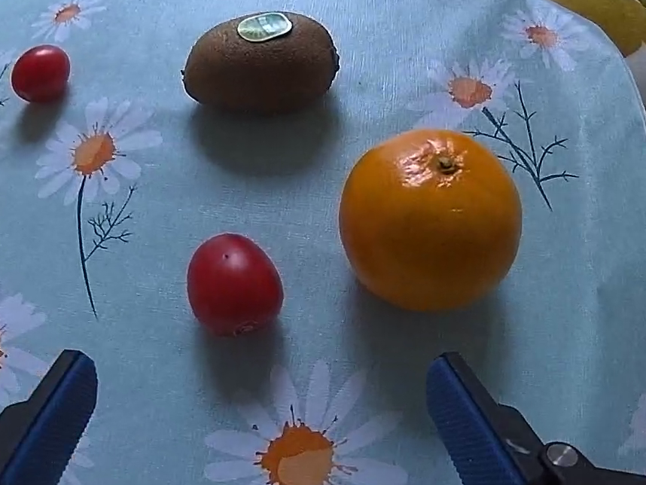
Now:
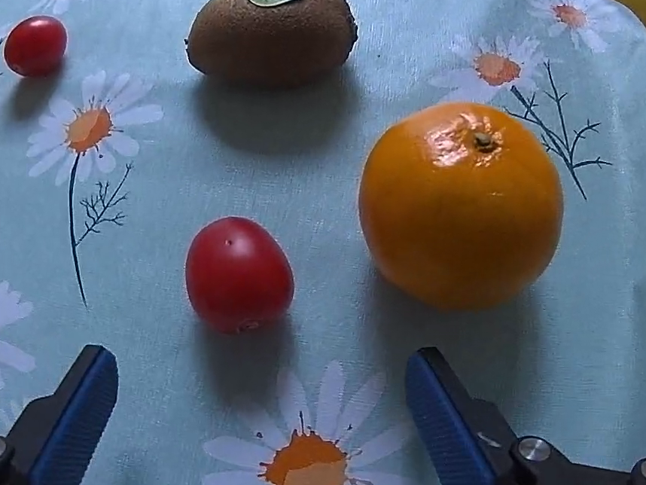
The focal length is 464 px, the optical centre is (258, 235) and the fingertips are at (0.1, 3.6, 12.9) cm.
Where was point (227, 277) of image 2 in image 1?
[224, 287]
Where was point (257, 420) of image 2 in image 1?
[254, 414]
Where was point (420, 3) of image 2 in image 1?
[399, 30]
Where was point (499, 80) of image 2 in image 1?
[471, 102]
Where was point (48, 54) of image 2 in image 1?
[53, 82]
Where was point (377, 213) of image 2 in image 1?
[355, 229]
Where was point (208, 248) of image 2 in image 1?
[207, 262]
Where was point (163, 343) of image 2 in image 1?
[167, 346]
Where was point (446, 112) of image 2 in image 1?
[416, 138]
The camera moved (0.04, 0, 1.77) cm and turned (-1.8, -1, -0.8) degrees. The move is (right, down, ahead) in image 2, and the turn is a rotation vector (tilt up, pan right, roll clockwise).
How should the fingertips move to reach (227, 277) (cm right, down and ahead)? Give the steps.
Match in image 1: (224, 287)
Lens distortion: small
Without the rotation = (224, 287) rotated by (1.8, 1, 0.8) degrees = (232, 272)
Shift in x = 232 - 227 = 5 px, too small to triangulate
Depth ~ 12.3 cm
Right of the camera = (x - centre x) * depth / focal length = (227 - 258) * 12.3 / 464 = -0.8 cm
Down from the camera = (y - centre y) * depth / focal length = (277 - 235) * 12.3 / 464 = 1.1 cm
Offset = (right, down, depth) - fingertips = (-0.8, 1.1, 12.3) - (0.1, 3.6, 12.9) = (-0.9, -2.5, -0.6) cm
Would the fingertips close on that exact spot? no
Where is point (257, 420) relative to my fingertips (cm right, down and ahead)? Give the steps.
Match in image 1: (254, 414)
Lens distortion: small
Without the rotation = (254, 414) rotated by (1.8, 1, 0.8) degrees = (260, 397)
Shift in y = 397 - 420 = -23 px
Pixels from centre = 397 - 235 = 162 px
Depth = (focal length * move down - pixels from centre * move ahead) / shift = (464 * 0 - 162 * 1.77) / (-23) = (0 - 286.74) / (-23) = -286.74 / (-23) = 12.5 cm
Right of the camera ~ 0.0 cm
Down from the camera ~ 5.3 cm
Offset = (right, down, depth) - fingertips = (0.0, 5.3, 12.5) - (0.1, 3.6, 12.9) = (-0.1, 1.7, -0.4) cm
Would the fingertips close on that exact spot? maybe
